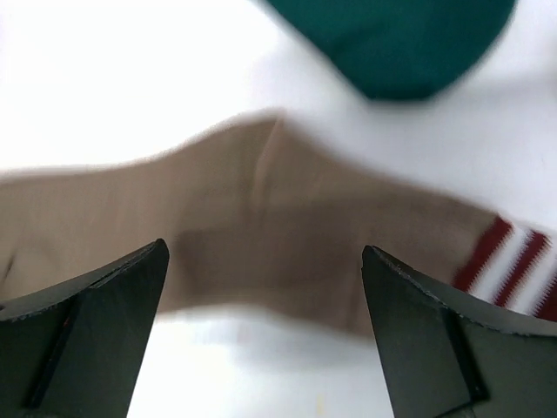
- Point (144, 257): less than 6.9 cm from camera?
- No.
